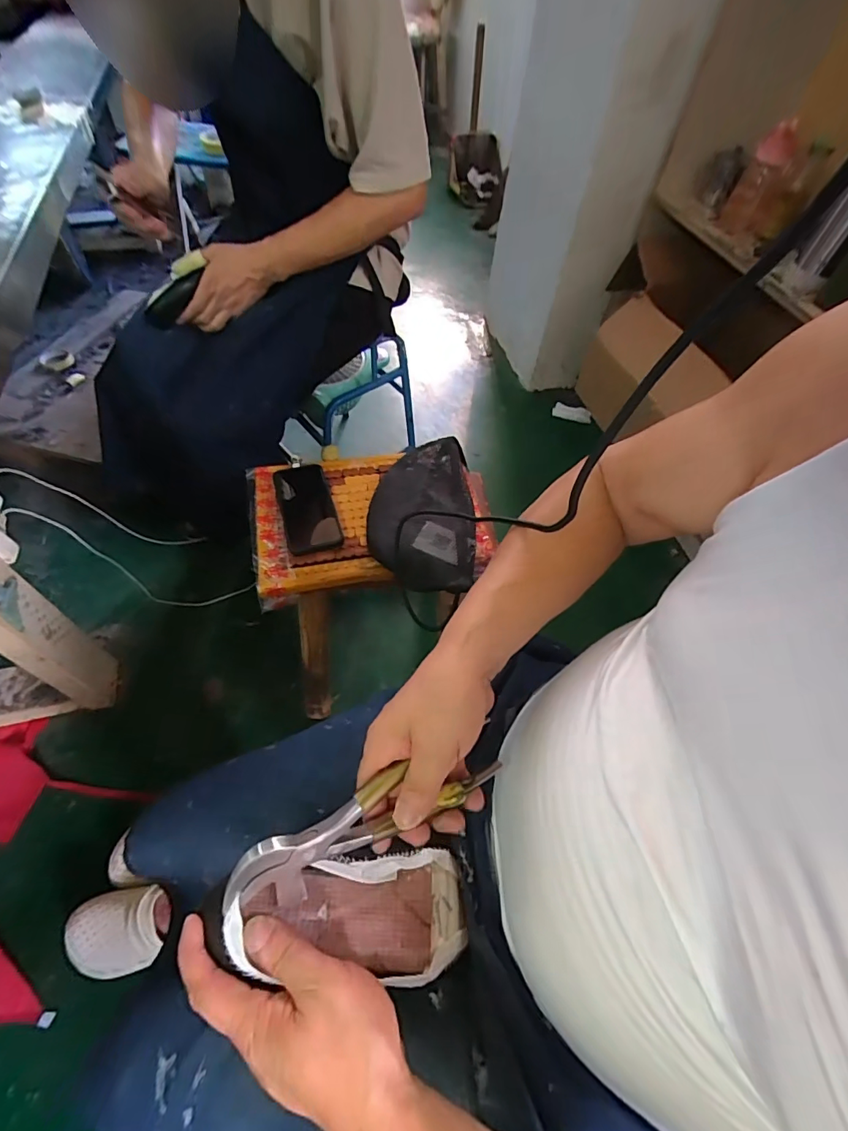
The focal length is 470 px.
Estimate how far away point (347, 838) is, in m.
0.298
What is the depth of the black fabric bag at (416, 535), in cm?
72.1
